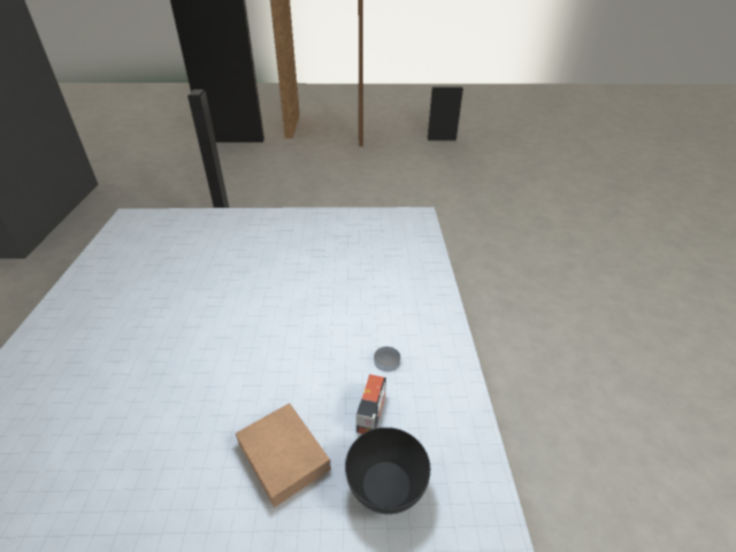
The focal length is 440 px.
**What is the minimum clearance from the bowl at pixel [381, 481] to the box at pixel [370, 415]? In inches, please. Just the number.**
1.0

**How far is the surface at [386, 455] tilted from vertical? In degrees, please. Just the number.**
42

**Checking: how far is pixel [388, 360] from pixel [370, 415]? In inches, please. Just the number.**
6.8

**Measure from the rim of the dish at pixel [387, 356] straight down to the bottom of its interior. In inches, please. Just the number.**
0.5

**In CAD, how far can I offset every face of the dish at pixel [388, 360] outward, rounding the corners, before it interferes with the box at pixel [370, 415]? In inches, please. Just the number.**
2.1

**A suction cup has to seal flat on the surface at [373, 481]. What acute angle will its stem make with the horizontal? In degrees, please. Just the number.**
90

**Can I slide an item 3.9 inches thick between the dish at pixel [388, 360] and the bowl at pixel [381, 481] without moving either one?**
yes

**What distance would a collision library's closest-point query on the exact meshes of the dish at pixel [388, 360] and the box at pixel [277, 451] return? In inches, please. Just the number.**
7.3

